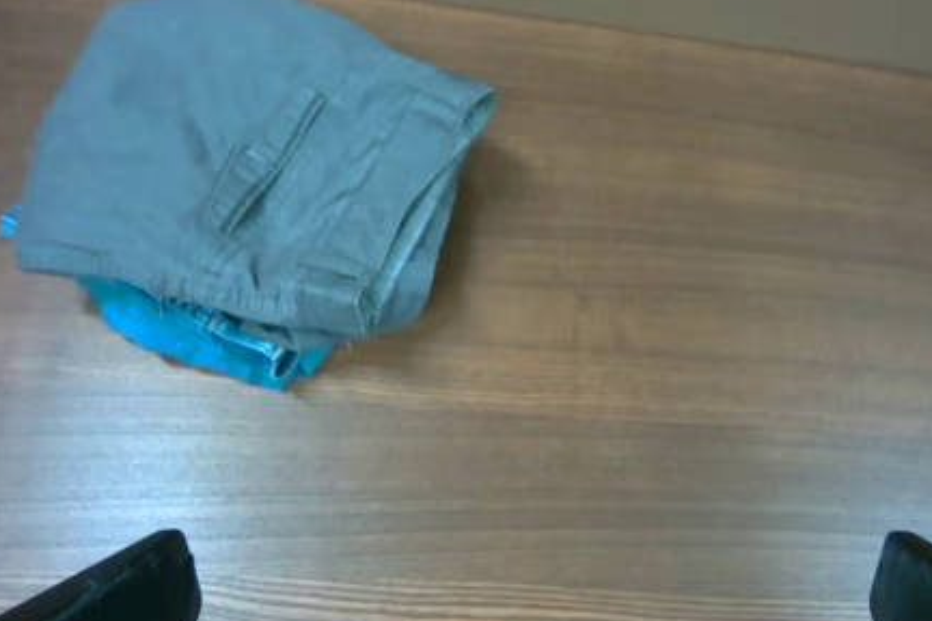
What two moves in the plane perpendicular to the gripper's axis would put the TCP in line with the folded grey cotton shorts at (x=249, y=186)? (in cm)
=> You'd move 19.4 cm to the left and 5.2 cm down.
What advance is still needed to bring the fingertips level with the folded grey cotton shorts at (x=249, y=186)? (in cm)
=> Approx. 38.0 cm.
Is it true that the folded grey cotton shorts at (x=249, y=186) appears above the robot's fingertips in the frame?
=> Yes.
